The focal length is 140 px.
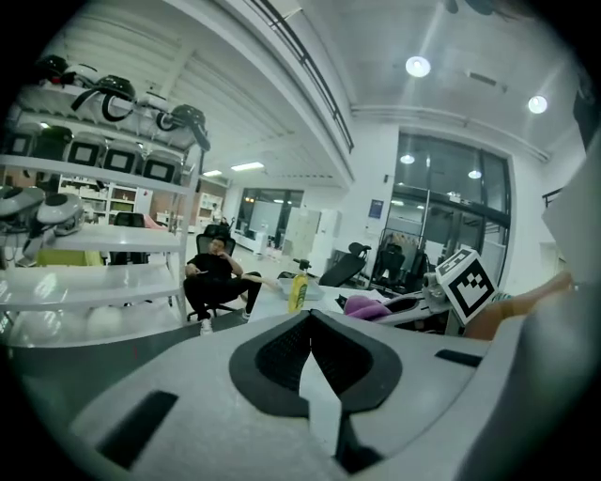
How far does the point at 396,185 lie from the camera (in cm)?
315.0

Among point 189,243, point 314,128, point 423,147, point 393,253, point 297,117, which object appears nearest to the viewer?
point 297,117

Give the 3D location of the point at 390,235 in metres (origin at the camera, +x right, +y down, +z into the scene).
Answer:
(1.988, -0.131, 3.103)

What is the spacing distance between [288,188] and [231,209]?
2775mm

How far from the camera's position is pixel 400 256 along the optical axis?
2365mm

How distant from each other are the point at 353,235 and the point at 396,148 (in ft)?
8.60

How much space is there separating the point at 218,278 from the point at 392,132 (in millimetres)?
5017

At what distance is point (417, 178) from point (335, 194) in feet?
7.30

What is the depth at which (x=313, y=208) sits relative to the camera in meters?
4.02

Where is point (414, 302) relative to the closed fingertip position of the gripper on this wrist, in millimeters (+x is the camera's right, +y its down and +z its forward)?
(169, 47, 80)

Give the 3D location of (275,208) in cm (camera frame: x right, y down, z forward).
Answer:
(-111.3, -118.3, 498.9)

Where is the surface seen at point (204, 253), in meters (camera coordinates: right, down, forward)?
(-1.273, 0.154, 1.548)

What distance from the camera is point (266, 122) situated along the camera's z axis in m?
1.89

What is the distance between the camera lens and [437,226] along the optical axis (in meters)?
2.70

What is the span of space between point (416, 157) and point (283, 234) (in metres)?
4.64

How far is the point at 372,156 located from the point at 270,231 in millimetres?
3995

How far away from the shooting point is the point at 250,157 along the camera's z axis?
3.29 metres

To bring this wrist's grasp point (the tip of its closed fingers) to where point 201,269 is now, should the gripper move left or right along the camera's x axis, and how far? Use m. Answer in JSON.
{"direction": "left", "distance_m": 1.163}

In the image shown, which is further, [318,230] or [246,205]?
[246,205]

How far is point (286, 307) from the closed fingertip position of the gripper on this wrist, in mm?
466

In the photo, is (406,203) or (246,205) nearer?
(406,203)

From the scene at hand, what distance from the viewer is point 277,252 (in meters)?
4.45

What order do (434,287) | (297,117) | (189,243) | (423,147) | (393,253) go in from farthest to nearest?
(189,243) > (423,147) > (393,253) > (297,117) > (434,287)

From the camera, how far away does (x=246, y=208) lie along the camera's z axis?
5461mm

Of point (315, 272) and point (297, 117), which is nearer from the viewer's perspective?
point (297, 117)

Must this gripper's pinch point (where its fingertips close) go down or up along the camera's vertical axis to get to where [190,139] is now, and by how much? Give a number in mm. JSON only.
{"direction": "up", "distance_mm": 888}

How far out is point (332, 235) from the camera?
3382 millimetres
